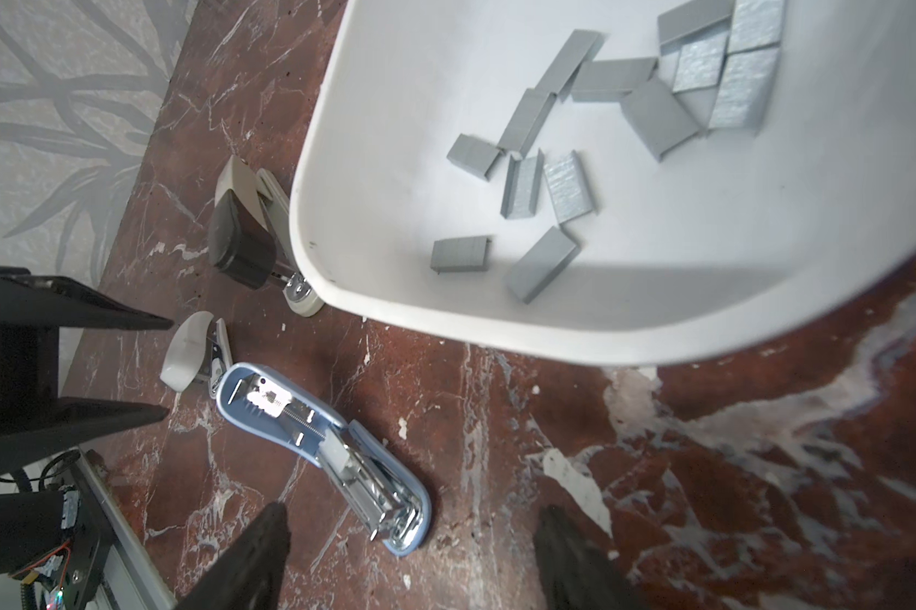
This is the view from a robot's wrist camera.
Q1. If a marble started at the flat grey metal staple strips and rolled straight toward the right edge of the photo, would it cross the photo's centre line?
A1. No

Q2. Suppose another picture is butted against this photo's left edge. Is the flat grey metal staple strips nearer that shared border than the opposite edge?
A2. No

